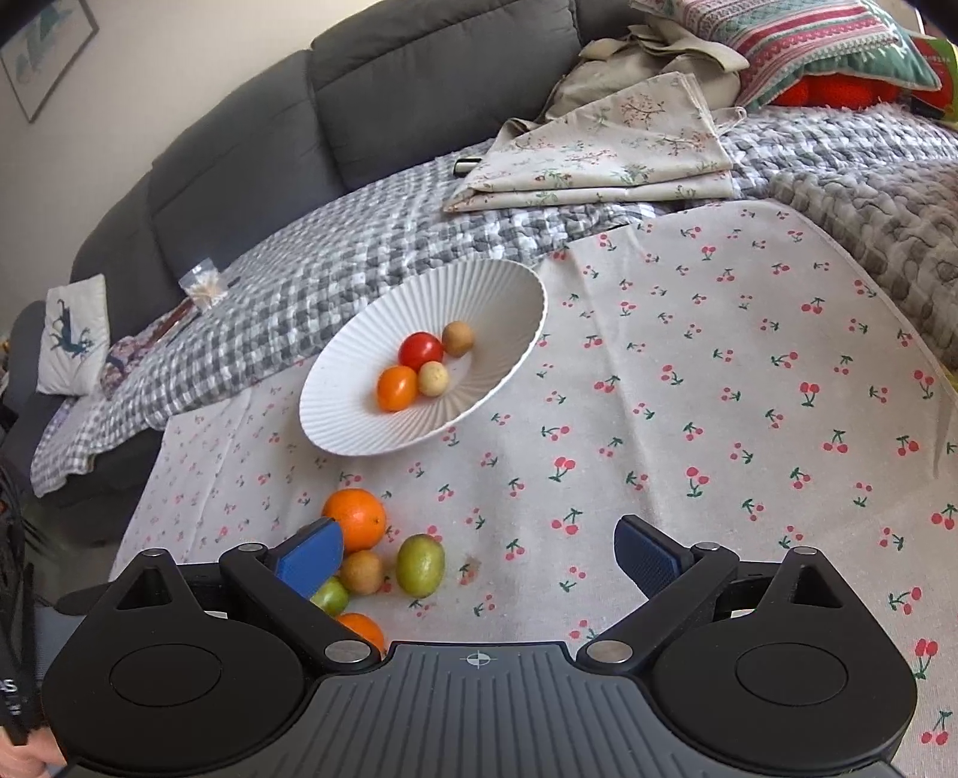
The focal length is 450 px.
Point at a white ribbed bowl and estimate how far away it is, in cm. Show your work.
Pixel: (497, 300)
Edge pixels: (306, 436), (538, 277)
Span in the image = √((538 - 306)² + (436 - 277)²) = 281 px
Physical span ≈ 21.2 cm
Distance from the camera = focal length · physical span / span in the image = 450 · 21.2 / 281 = 34.0 cm
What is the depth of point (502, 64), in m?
0.648
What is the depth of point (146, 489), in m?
0.475
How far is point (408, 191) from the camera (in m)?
0.668
